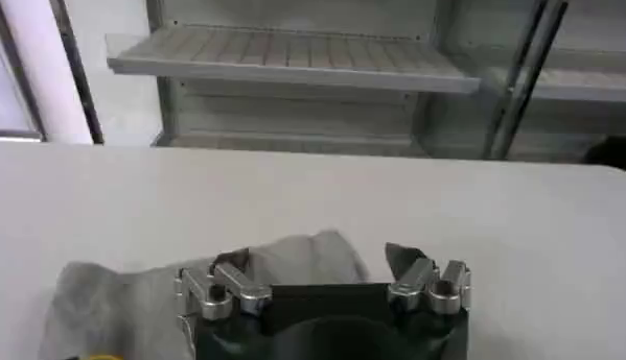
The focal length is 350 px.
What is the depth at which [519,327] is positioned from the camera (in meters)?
0.199

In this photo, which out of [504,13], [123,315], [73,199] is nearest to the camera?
[123,315]

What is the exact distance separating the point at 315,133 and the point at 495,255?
1075mm

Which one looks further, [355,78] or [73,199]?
[355,78]

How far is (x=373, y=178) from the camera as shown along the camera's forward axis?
1.061ft

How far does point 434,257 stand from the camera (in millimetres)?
242

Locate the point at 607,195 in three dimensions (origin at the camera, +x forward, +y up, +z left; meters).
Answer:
(0.327, -0.015, -0.281)

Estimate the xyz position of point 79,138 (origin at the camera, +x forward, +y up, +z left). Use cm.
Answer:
(158.1, 19.2, 107.7)

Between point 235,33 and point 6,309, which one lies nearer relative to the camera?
point 6,309

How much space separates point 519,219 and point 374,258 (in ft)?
0.458

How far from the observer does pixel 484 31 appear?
2.892 ft

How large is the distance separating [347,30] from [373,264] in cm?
106.1

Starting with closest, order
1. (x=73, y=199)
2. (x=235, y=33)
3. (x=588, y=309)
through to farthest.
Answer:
1. (x=588, y=309)
2. (x=73, y=199)
3. (x=235, y=33)

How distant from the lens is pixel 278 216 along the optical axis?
0.879 ft

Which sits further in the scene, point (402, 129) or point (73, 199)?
point (402, 129)

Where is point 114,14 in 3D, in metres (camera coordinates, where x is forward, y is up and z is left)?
(1.047, 0.507, 0.607)

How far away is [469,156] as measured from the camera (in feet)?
3.041

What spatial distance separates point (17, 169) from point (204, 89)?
3.134ft

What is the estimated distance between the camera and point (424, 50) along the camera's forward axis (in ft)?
3.464

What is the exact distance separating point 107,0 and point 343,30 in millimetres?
738

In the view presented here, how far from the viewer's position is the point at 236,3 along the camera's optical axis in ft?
3.564

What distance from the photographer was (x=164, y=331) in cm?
18.2

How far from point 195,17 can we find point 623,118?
157.1 centimetres
